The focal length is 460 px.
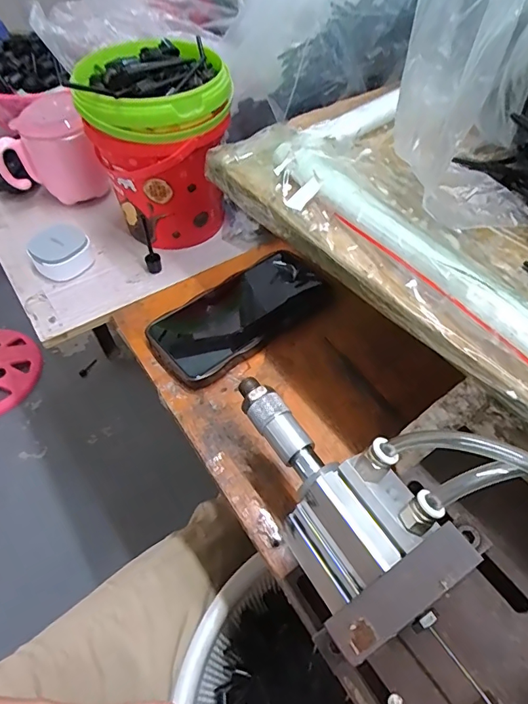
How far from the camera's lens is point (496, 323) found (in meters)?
0.218

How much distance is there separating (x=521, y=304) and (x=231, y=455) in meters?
0.214

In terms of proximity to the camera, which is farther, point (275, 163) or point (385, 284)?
point (275, 163)

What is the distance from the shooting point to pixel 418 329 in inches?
9.50

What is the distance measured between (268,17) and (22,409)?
1076 millimetres

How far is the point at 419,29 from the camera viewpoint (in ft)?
0.693

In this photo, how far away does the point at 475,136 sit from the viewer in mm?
323

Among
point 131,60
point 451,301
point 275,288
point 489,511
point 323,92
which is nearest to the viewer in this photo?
point 451,301

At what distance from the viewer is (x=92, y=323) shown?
42.7cm

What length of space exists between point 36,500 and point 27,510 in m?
0.026

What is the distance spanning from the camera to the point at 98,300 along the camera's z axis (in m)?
0.435

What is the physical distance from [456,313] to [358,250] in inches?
2.77

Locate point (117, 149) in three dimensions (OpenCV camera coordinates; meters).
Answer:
(-0.126, -0.174, 0.393)

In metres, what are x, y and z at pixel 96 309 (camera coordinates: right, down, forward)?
(-0.158, -0.040, 0.429)

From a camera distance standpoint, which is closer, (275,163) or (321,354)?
(275,163)

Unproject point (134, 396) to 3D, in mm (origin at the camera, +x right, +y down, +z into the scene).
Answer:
(-339, 117, 1193)

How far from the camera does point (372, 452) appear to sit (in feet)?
0.736

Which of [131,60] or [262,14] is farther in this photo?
[262,14]

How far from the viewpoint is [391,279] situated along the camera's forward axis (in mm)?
254

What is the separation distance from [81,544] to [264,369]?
0.861 metres

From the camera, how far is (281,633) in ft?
1.484

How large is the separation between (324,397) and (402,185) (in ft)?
0.550

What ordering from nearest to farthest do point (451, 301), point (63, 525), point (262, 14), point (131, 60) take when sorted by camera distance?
point (451, 301)
point (131, 60)
point (262, 14)
point (63, 525)
